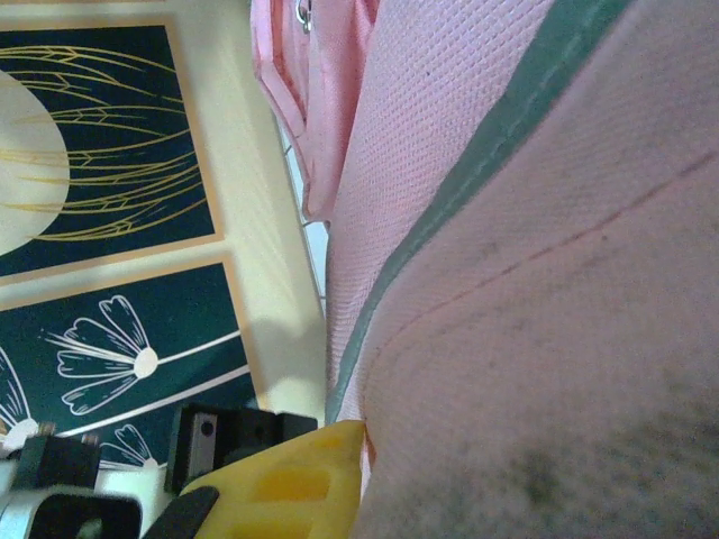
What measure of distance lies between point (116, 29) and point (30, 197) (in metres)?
0.259

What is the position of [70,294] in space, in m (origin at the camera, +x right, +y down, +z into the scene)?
(-0.385, 0.027, 0.586)

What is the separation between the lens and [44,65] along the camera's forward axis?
0.581 meters

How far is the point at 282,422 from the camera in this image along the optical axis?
0.686 feet

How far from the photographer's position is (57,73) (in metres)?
0.587

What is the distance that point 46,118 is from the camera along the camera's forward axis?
1.907ft

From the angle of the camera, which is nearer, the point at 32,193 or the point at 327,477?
the point at 327,477

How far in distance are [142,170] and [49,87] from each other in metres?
0.152

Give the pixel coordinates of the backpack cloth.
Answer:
(539, 337)

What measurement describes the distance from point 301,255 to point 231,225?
0.369 feet

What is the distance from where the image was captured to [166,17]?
2.075 ft

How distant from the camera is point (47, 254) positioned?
57.8 centimetres

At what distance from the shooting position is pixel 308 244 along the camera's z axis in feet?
1.979

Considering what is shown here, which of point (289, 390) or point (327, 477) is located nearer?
point (327, 477)

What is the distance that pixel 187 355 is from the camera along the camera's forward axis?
24.93 inches

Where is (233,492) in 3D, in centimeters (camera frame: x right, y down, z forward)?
(-1.8, 3.1, 6.2)

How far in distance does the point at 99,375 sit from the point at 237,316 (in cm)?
19.7

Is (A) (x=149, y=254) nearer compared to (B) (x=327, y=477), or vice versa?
(B) (x=327, y=477)
